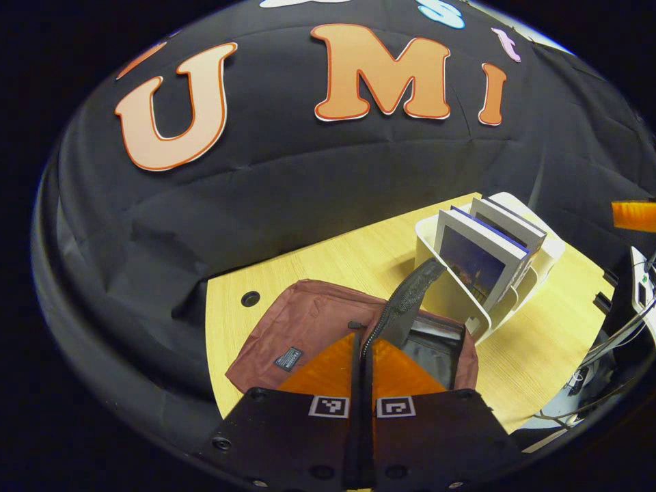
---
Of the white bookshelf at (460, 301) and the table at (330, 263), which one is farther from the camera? the table
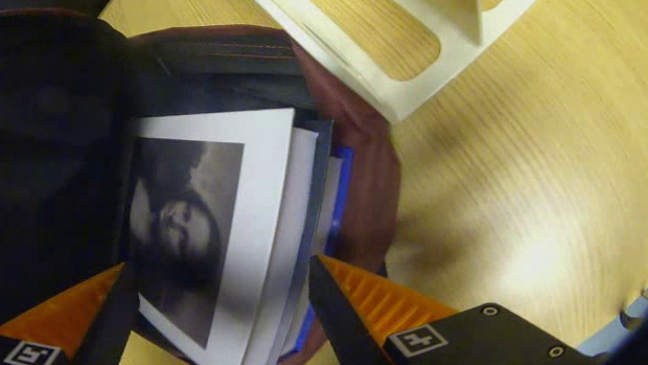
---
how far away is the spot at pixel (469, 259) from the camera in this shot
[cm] about 21.4 cm
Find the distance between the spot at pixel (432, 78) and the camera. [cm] about 22.1 cm
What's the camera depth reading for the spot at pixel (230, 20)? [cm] about 30.5 cm
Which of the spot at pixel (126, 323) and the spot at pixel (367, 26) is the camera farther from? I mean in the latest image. the spot at pixel (367, 26)
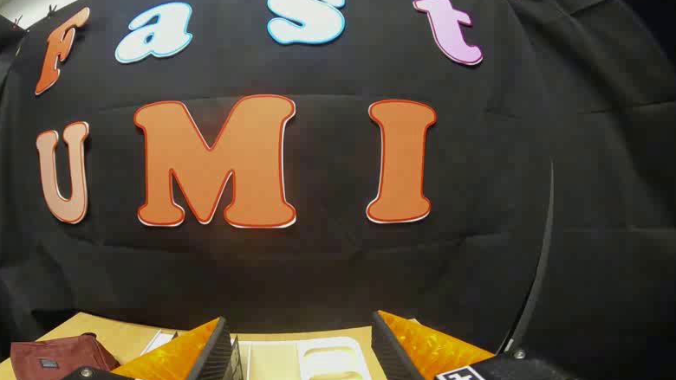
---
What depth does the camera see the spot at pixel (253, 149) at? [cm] about 56.9 cm
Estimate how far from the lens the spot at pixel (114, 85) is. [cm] about 50.1 cm
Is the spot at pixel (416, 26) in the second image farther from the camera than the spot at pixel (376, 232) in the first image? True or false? false
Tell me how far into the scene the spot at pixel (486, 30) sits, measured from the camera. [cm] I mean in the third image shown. about 69.4 cm
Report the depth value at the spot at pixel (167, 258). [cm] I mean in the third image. about 56.8 cm
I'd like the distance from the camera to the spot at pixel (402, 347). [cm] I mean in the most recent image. about 10.2 cm
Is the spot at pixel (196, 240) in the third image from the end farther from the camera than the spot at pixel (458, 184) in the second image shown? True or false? true
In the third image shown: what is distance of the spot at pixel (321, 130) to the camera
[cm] about 60.1 cm
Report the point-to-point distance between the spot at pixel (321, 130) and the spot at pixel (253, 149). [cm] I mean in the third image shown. about 15.7 cm
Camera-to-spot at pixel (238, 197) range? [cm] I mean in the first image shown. about 47.1 cm
